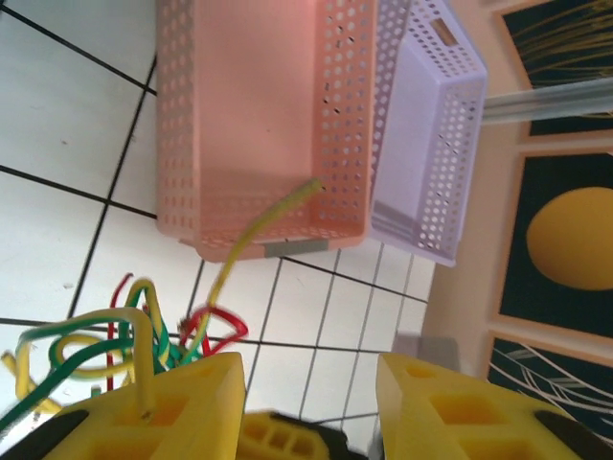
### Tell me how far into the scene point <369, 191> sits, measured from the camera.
16.3 in

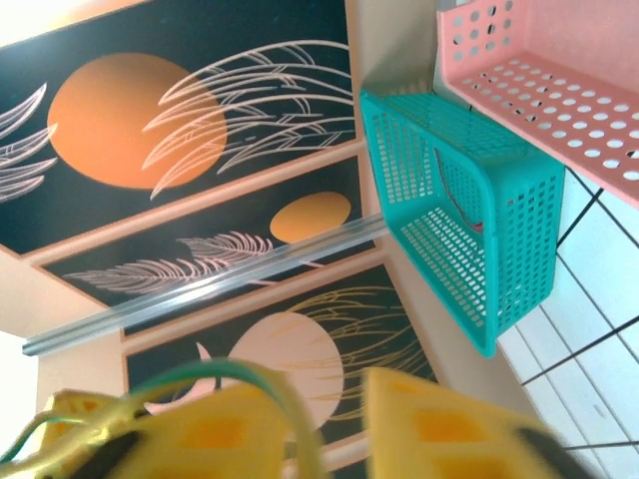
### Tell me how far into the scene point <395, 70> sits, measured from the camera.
23.3 in

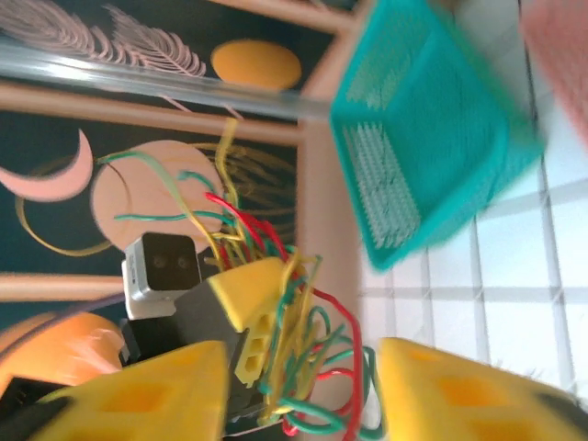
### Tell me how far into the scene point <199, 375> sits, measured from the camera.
3.0 in

